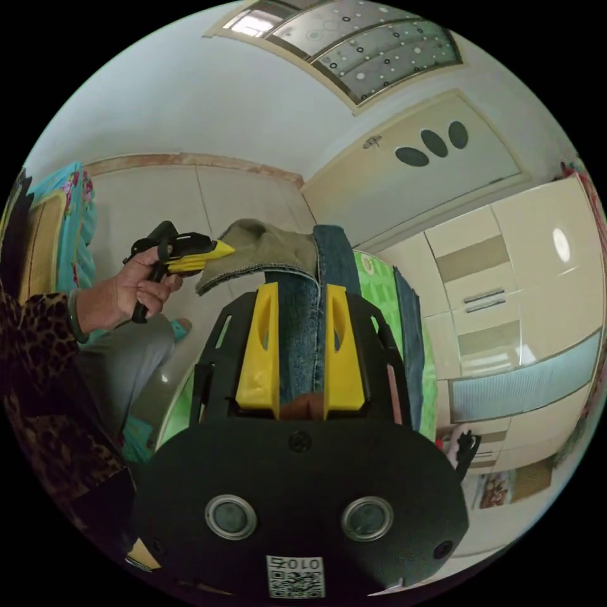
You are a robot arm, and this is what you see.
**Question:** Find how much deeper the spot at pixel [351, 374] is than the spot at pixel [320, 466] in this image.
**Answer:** 0.03 meters

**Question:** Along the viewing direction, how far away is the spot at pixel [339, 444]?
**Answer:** 0.04 meters

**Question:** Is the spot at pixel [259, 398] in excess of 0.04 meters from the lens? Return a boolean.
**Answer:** True

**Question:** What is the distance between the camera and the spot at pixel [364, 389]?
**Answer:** 0.06 meters

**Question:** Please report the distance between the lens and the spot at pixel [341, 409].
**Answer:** 0.06 meters

